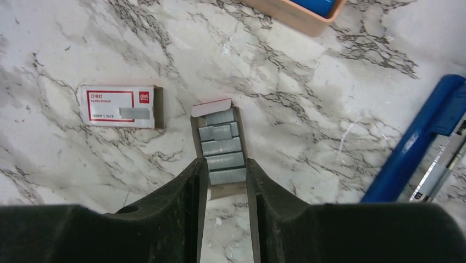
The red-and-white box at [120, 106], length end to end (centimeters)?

7.2 centimeters

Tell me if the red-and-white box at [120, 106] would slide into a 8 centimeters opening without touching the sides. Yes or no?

Yes

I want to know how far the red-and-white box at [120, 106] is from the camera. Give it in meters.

0.206 meters

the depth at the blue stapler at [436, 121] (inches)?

7.0 inches

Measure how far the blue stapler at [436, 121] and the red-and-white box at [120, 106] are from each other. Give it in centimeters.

25.4 centimeters

